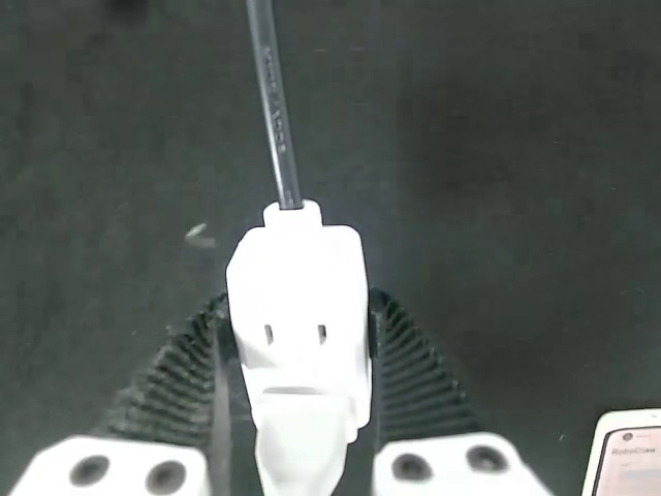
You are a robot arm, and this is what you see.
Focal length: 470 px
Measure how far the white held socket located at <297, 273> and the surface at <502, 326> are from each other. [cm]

Approximately 14.7 cm.

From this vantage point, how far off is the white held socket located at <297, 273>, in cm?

Approximately 11.2 cm.

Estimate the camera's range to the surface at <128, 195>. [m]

Approximately 0.198 m.

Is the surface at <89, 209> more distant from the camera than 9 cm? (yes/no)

Yes.

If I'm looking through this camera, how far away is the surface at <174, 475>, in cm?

Approximately 7.3 cm.

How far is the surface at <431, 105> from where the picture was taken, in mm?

Approximately 190 mm.

